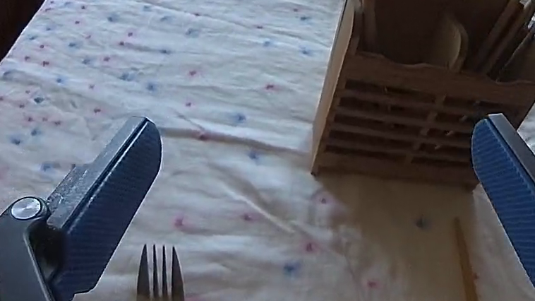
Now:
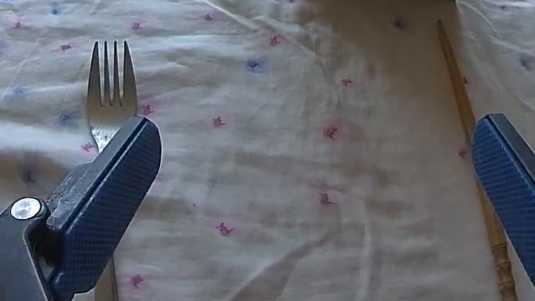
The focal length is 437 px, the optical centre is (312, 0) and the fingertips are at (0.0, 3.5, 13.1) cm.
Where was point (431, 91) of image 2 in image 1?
[445, 289]
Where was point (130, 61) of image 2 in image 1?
[178, 265]
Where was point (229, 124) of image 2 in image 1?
out of view
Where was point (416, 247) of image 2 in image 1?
out of view
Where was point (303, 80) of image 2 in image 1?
[335, 288]
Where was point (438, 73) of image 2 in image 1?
[452, 270]
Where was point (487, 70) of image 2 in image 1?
[496, 264]
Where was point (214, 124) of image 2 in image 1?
out of view
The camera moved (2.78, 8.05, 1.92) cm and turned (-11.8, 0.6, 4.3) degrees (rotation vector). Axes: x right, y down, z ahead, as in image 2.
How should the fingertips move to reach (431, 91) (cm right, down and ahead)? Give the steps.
Match in image 1: (445, 289)
Lens distortion: too large to triangulate
Depth by eye ≈ 25.2 cm
Right of the camera ≈ 7.2 cm
Down from the camera ≈ 5.5 cm
Offset = (right, down, depth) - fingertips = (7.2, 5.5, 25.2) - (0.0, 3.5, 13.1) = (7.2, 2.0, 12.1) cm
Between the fingers? no
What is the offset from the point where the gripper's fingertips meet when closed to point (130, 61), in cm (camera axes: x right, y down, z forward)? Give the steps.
Match in image 1: (178, 265)
Lens distortion: too large to triangulate
Depth by eye ≈ 22.1 cm
Right of the camera ≈ -9.8 cm
Down from the camera ≈ 3.3 cm
Offset = (right, down, depth) - fingertips = (-9.8, 3.3, 22.1) - (0.0, 3.5, 13.1) = (-9.8, -0.2, 9.0) cm
Between the fingers? no
